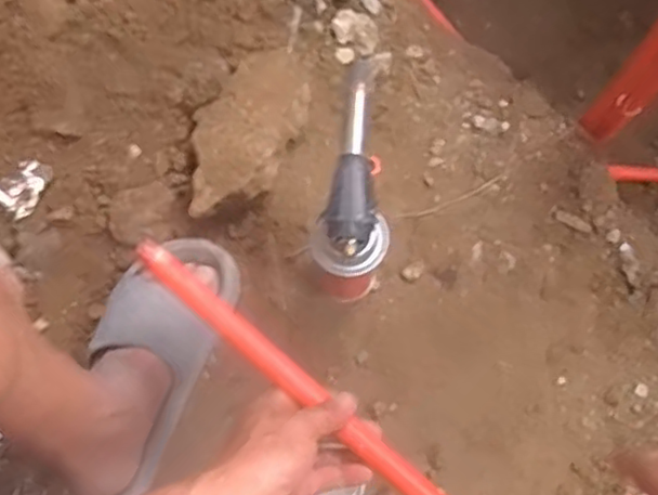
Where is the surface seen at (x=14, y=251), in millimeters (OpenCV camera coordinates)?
(-321, 5, 719)

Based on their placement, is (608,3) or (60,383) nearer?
(60,383)

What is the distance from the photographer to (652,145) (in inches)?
41.56

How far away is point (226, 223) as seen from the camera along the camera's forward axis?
0.769 m

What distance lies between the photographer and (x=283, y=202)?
0.781m

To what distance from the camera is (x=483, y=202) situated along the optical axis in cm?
80.2

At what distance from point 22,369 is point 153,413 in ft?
0.677

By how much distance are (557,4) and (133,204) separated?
75.5 cm

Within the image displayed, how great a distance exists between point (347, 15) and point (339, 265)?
357mm

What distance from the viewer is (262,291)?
2.480ft

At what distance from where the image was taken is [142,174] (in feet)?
2.450

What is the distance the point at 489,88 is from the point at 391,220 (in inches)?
7.71

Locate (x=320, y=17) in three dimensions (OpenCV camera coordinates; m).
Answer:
(-0.010, -0.261, 0.823)

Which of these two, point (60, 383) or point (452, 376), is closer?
point (60, 383)

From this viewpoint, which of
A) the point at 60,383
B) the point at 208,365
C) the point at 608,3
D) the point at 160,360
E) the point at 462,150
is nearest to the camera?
the point at 60,383

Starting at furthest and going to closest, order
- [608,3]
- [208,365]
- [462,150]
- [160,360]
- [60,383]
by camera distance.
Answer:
[608,3]
[462,150]
[208,365]
[160,360]
[60,383]

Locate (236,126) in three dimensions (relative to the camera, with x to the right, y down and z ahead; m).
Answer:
(-0.097, -0.126, 0.747)

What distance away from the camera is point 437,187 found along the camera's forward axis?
80.0cm

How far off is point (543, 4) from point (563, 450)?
2.302 ft

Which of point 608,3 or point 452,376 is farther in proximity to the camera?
point 608,3

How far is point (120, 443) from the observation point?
618 millimetres

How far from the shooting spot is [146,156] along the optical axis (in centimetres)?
74.6

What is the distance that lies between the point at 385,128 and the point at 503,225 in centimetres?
17.0
